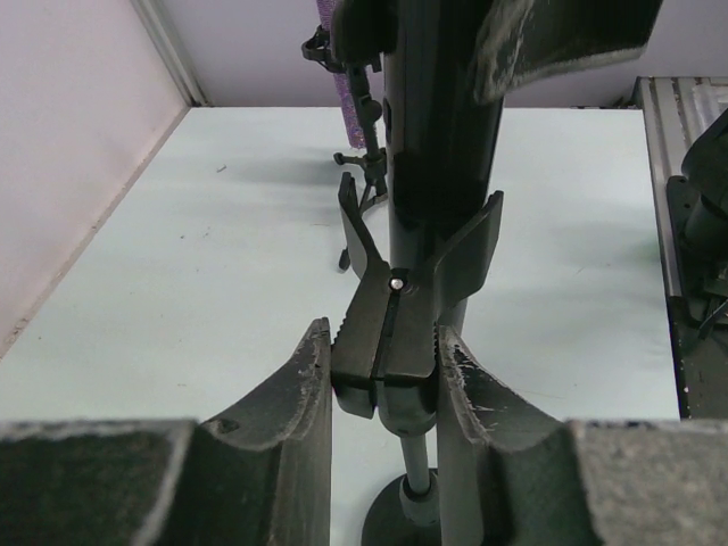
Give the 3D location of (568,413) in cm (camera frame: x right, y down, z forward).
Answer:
(17.8, 12.2, 41.3)

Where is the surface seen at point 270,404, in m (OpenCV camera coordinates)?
(-0.016, 0.023, 0.088)

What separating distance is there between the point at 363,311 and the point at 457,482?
67 mm

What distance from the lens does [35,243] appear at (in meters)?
0.640

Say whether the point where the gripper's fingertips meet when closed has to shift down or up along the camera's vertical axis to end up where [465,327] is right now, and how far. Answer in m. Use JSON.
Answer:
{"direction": "down", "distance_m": 0.035}

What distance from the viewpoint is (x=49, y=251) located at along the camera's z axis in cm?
65.8

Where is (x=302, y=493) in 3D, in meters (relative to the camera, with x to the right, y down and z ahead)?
(-0.008, 0.028, 0.064)

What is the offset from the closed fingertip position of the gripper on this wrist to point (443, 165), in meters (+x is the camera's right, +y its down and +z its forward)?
(0.016, -0.053, 0.002)

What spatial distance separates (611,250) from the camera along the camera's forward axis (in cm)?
50.7

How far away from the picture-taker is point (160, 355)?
1.766 feet

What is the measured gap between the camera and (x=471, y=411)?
0.081m

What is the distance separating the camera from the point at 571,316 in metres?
0.469

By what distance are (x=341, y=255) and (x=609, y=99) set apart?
47.6 cm

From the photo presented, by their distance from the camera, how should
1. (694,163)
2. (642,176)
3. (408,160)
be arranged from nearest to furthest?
(408,160)
(694,163)
(642,176)

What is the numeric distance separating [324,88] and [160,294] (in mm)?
439

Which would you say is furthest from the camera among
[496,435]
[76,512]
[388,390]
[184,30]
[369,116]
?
[184,30]

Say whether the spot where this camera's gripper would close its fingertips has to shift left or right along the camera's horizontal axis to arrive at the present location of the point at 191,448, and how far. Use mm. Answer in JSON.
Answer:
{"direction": "left", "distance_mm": 23}

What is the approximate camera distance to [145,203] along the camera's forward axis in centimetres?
71.0

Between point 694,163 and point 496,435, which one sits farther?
point 694,163

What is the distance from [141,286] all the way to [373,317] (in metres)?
0.546

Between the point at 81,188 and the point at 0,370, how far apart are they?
0.259 m

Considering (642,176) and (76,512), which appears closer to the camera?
(76,512)

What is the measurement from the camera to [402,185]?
0.545ft

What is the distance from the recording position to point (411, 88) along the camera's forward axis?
0.448 ft

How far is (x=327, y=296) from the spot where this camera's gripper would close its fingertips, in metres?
0.397

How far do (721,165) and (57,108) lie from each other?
75.3cm
